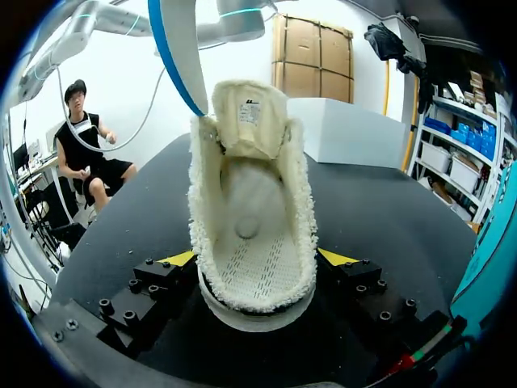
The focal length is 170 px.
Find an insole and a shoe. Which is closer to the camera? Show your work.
Insole: at (257, 263), depth ≈ 11.0 cm
Shoe: at (271, 225), depth ≈ 14.1 cm
Compare the depths: 11.0 < 14.1
Closer: insole
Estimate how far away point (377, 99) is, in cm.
104.7
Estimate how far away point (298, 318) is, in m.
0.086
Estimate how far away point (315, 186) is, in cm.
25.3
